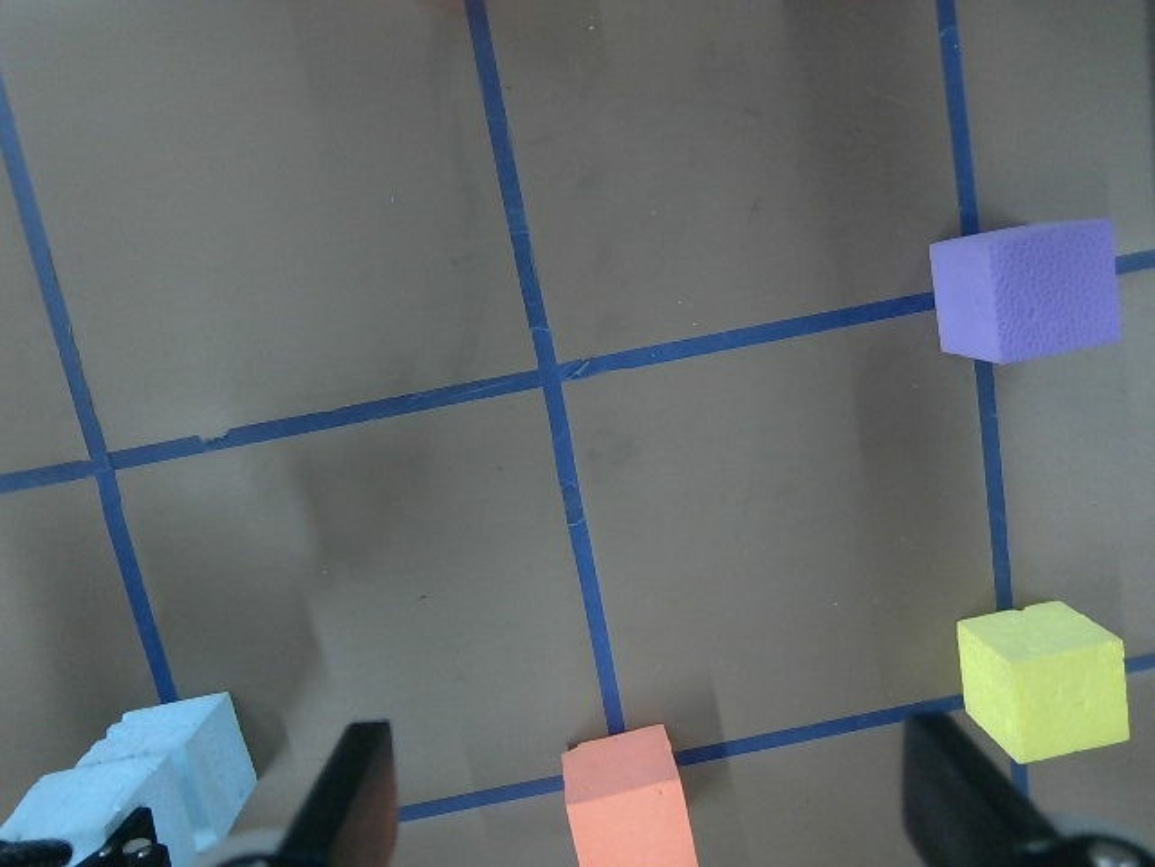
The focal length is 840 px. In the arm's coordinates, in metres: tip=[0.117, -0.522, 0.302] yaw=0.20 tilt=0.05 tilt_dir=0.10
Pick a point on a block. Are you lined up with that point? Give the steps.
Block: at (1024, 293)
Where the gripper would land: (578, 475)
Offset right in the picture ~ 0.208 m
Offset up in the picture ~ 0.091 m
Picture right, in the arm's axes = (cos(yaw), sin(yaw)) = (cos(0.20), sin(0.20)) = (0.980, 0.199)
Picture up, in the arm's axes = (-sin(yaw), cos(yaw)) = (-0.199, 0.980)
Move = offset right * picture right + offset up * picture up = 0.208 * (0.980, 0.199) + 0.091 * (-0.199, 0.980) = (0.186, 0.131) m
New position = tip + move = (0.117, -0.522) + (0.186, 0.131) = (0.303, -0.391) m
Distance to move = sqrt(0.186**2 + 0.131**2) = 0.228 m
Lined up (within 0.02 m)? 0.228 >= 0.02, so no
